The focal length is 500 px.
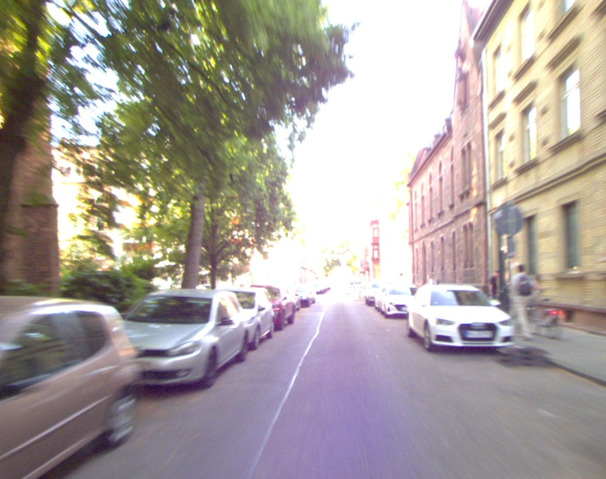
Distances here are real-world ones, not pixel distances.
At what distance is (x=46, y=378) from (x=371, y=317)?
62.9 feet

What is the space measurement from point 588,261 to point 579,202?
1.58 metres

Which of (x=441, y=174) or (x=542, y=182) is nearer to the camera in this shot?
(x=542, y=182)

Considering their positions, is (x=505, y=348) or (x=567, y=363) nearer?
(x=567, y=363)

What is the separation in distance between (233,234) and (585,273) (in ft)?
77.0

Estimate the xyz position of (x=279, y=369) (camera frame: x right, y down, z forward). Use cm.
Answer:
(-41, 258, 966)

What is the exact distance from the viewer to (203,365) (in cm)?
724

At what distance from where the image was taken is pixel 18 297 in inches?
471

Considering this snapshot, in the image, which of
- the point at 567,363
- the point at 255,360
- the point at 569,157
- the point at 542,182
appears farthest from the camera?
the point at 542,182

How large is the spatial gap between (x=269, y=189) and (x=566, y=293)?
42.7 feet

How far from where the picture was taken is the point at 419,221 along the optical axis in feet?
127

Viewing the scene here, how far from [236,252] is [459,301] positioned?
21.5 meters

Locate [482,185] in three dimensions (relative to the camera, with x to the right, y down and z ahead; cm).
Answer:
(763, -220, 2065)

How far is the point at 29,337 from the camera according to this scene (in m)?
3.84

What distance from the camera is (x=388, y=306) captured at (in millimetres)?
20429

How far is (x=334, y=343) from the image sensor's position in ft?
43.1

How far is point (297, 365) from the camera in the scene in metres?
9.90

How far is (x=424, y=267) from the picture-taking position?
36.8 meters

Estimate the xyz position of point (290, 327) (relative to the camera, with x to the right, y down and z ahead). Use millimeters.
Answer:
(-367, 3349, 18337)

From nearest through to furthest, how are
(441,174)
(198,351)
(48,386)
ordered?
(48,386) → (198,351) → (441,174)

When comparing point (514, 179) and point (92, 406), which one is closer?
point (92, 406)

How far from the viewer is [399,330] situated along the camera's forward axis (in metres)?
16.2

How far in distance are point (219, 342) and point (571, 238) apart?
10.3 m
